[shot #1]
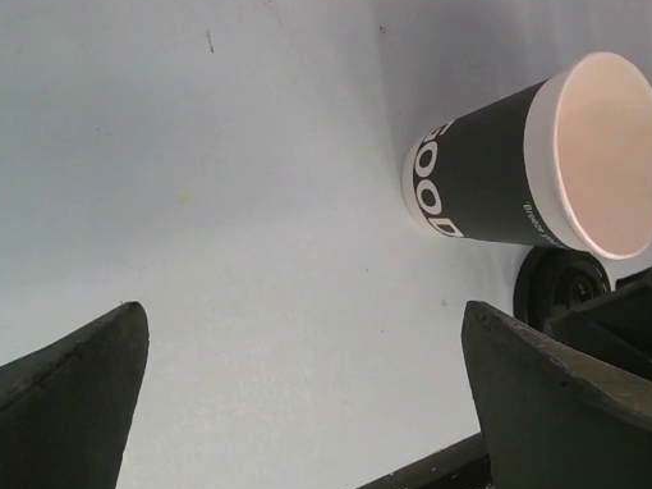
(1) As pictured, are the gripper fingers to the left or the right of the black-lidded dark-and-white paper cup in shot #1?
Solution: left
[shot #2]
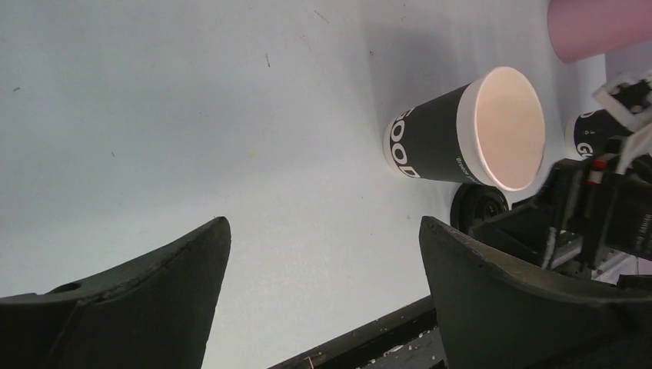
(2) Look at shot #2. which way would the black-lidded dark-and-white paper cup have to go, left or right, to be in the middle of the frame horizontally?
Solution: left
